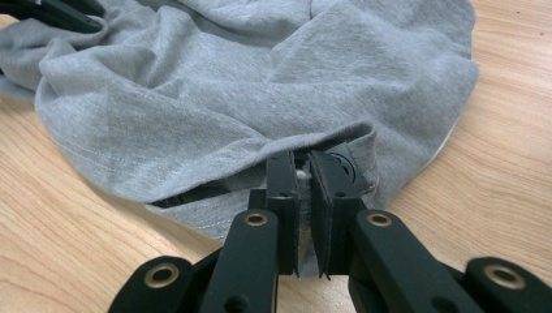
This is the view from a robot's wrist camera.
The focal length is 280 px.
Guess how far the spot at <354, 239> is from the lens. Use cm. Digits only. 6.8
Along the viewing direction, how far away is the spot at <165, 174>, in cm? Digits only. 15.2
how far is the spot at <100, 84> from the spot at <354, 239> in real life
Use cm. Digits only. 17.2
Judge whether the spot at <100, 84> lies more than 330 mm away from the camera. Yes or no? No
